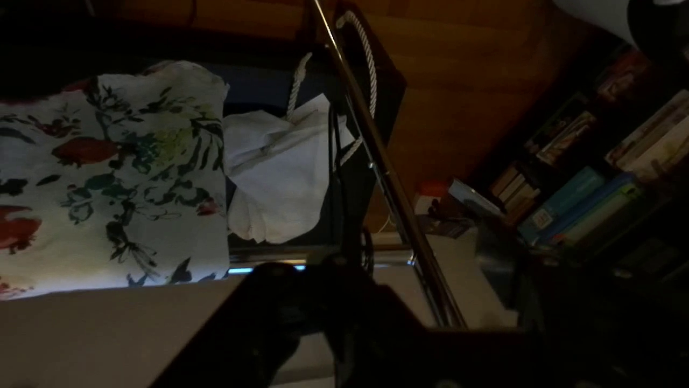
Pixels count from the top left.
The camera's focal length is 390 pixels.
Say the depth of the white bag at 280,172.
708 mm.
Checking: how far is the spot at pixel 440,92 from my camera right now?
1289 mm.
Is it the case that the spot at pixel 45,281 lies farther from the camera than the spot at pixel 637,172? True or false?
False.
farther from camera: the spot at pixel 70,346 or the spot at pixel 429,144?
The spot at pixel 429,144.
